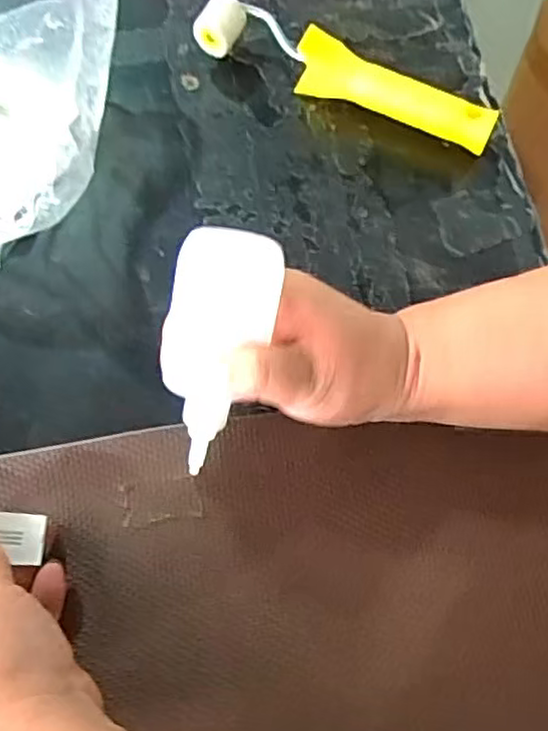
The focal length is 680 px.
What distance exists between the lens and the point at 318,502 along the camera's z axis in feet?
1.16

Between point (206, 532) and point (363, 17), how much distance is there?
38.5cm

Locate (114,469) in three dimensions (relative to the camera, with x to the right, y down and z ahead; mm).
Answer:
(-83, 56, 355)

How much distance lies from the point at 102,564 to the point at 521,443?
0.23 m

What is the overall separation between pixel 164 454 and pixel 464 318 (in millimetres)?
167

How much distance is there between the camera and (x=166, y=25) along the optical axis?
50.9cm

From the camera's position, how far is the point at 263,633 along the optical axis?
1.067ft

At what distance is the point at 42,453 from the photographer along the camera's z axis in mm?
357

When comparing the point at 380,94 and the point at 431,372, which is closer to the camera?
the point at 431,372

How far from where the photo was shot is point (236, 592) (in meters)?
0.34

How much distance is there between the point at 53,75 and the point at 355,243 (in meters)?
0.21

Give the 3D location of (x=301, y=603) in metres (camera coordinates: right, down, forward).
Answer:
(0.014, 0.122, 0.333)

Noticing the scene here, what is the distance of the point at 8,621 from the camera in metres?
0.26

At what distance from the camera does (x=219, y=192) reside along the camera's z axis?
0.45m

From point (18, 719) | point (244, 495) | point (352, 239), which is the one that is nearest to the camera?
point (18, 719)

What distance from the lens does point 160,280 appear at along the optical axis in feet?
1.39

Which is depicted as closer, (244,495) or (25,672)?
(25,672)

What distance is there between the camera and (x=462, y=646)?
0.32m

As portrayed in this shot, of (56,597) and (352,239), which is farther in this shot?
(352,239)

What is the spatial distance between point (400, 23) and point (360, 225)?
177mm

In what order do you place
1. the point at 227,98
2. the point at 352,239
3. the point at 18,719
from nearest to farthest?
the point at 18,719, the point at 352,239, the point at 227,98

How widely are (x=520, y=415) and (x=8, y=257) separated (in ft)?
1.01

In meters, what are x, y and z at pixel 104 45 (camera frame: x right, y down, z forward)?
(-0.099, -0.186, 0.432)
